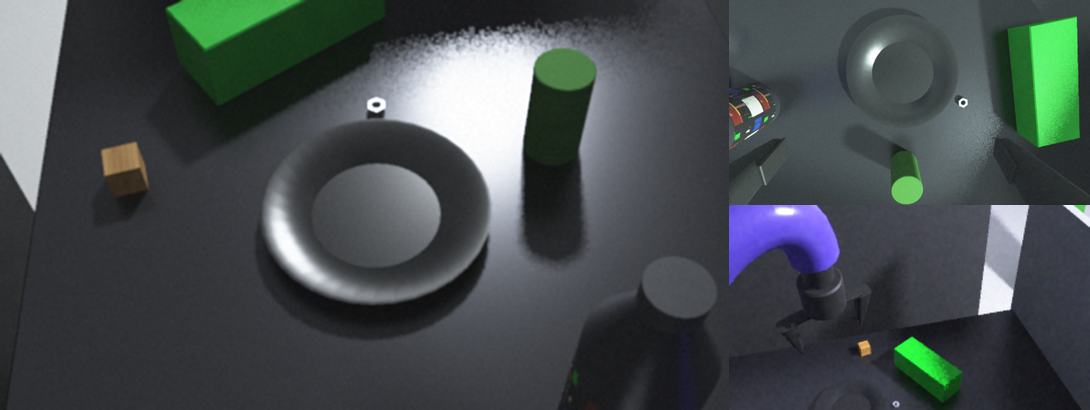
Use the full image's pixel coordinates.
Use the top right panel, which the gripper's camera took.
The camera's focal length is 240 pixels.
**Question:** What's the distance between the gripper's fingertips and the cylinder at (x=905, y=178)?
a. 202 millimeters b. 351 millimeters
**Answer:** a.

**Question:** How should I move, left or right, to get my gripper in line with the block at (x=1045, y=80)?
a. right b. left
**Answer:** a.

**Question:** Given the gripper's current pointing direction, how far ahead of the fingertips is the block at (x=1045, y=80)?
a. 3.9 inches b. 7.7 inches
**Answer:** b.

